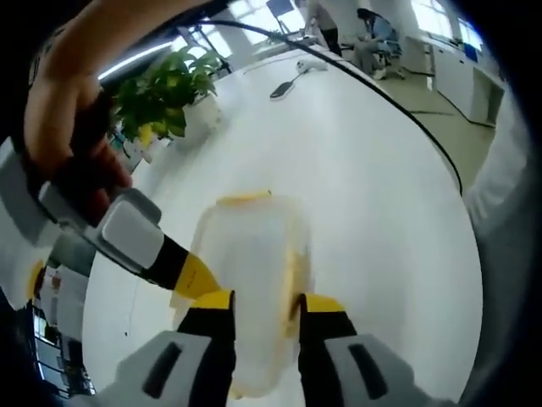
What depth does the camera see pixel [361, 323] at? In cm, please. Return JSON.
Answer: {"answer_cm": 13.0}
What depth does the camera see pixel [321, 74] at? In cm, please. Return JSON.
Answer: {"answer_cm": 47.1}
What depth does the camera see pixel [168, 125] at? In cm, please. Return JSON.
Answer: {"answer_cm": 36.1}
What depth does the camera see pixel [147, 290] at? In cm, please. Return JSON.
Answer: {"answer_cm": 26.7}
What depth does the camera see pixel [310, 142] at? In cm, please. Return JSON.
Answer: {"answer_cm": 29.0}
